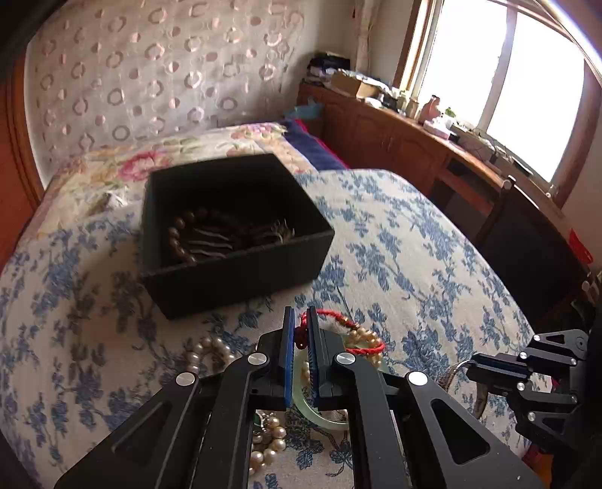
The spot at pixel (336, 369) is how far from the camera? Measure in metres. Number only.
0.076
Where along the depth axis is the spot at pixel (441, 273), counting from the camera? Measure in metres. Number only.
0.232
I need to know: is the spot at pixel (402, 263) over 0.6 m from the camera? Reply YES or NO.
NO.
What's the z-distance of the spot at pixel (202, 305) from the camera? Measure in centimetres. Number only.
15.0
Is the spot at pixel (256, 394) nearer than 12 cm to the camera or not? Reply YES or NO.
YES.
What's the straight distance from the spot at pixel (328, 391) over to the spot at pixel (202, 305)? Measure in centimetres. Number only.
11.5
